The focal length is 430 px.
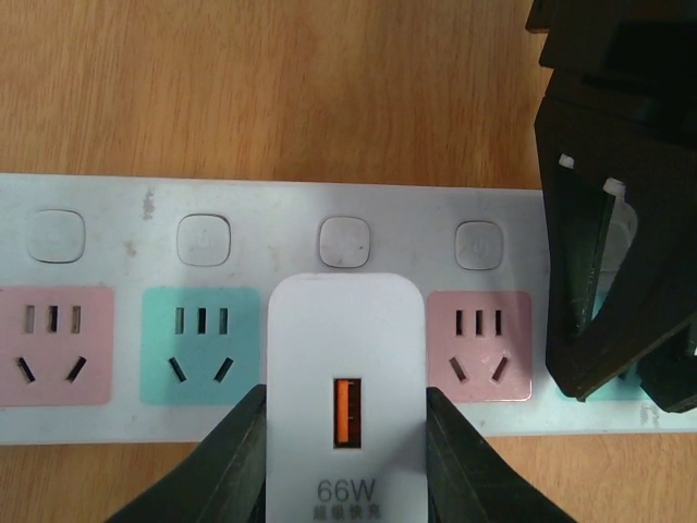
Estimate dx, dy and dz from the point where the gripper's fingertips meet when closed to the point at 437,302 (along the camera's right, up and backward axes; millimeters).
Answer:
(28, 20, -35)

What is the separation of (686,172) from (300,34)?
141 millimetres

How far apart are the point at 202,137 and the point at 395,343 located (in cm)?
12.0

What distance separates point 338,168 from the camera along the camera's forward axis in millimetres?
163

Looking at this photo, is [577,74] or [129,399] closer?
[577,74]

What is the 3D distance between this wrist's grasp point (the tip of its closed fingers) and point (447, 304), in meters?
0.05

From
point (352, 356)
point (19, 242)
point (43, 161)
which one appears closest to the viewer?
point (352, 356)

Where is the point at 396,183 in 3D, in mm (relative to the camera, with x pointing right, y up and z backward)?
(20, 29, -164)

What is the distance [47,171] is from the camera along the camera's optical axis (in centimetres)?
15.3

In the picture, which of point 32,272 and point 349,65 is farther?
point 349,65

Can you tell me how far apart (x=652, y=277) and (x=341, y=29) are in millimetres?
141

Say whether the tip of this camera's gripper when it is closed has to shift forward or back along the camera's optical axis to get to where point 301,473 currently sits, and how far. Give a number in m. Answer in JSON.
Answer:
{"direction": "back", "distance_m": 0.021}

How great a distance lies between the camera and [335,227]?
127 mm

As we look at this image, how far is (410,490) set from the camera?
7.5 centimetres

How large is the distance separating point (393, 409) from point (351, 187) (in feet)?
0.24

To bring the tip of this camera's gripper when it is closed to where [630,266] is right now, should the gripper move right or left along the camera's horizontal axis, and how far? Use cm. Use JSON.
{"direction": "right", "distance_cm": 5.8}

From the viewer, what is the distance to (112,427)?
0.402ft

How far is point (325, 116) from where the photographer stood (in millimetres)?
164

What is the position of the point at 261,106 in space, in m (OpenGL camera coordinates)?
(-0.032, 0.058, -0.162)

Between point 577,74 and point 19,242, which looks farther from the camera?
point 19,242

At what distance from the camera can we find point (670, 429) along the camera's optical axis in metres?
0.14

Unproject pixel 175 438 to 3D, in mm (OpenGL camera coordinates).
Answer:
(-49, -52, -122)

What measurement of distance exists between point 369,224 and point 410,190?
0.055ft

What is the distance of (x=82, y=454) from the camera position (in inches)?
5.79

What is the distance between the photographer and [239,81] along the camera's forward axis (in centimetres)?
16.2

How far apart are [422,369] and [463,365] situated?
0.06 metres

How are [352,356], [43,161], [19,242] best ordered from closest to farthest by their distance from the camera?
[352,356] → [19,242] → [43,161]
